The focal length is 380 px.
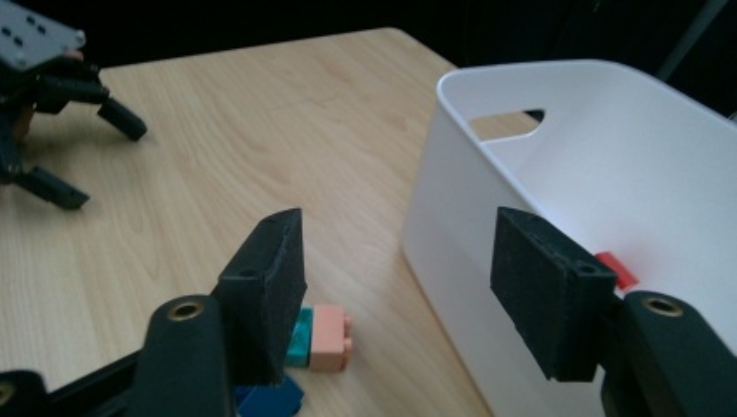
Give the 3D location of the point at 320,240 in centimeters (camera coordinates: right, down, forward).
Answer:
(-3.8, 2.6, 31.3)

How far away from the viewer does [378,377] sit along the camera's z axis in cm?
24.4

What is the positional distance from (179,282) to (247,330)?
9.20 inches

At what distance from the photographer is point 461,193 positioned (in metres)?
0.202

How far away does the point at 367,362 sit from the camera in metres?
0.250

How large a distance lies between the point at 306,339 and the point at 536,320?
180 mm

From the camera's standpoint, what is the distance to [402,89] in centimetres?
50.1

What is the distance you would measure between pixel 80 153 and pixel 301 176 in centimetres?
20.1

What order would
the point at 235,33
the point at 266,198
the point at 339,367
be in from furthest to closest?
1. the point at 235,33
2. the point at 266,198
3. the point at 339,367

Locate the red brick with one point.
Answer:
[616, 268]

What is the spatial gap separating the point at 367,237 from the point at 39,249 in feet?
0.802

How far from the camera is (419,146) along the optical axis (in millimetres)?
421

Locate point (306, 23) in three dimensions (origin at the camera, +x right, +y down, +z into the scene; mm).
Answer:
(-187, -580, 1169)

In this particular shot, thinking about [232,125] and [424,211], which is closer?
[424,211]

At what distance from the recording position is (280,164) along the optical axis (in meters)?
0.370

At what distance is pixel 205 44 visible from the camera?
1004mm

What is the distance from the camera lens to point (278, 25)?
1112 millimetres

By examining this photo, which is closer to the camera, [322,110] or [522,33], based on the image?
[322,110]
